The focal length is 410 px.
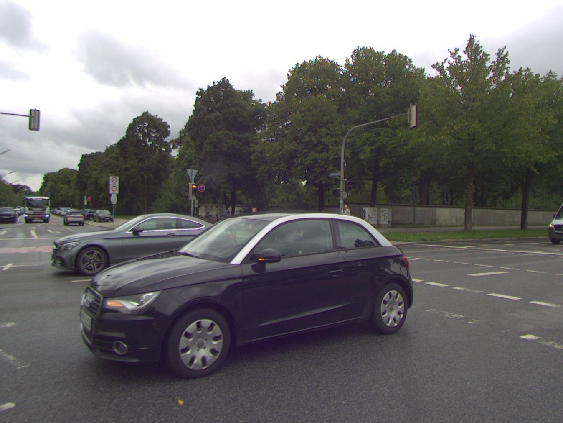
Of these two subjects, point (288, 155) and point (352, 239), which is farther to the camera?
point (288, 155)

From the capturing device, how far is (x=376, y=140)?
30122mm

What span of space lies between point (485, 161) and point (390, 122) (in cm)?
703

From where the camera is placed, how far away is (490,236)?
1038 inches

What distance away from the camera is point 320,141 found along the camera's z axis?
1309 inches

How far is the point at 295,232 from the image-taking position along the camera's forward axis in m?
4.67

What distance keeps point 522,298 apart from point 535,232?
26752 millimetres

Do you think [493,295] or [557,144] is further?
[557,144]

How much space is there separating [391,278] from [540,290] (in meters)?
4.17

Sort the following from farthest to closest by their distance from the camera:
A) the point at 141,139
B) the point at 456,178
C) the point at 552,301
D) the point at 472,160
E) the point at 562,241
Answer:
the point at 141,139 → the point at 456,178 → the point at 472,160 → the point at 562,241 → the point at 552,301

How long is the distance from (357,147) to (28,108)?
2349cm

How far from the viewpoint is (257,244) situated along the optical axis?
405cm

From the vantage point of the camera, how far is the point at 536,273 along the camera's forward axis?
998 cm

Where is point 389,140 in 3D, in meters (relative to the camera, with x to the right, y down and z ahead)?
(7.84, -4.98, 30.15)

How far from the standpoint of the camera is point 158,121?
223ft

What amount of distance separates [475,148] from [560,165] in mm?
11643

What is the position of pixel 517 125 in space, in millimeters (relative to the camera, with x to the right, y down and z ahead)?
(14570, -5115, 26036)

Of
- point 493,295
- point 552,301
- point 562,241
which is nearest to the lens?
point 552,301

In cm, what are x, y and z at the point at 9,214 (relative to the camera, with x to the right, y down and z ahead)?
(-2984, 33, 4381)

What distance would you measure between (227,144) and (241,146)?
1244mm

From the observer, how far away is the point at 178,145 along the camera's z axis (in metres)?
57.9

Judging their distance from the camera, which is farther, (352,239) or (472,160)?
(472,160)

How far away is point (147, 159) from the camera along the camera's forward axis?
6865 centimetres
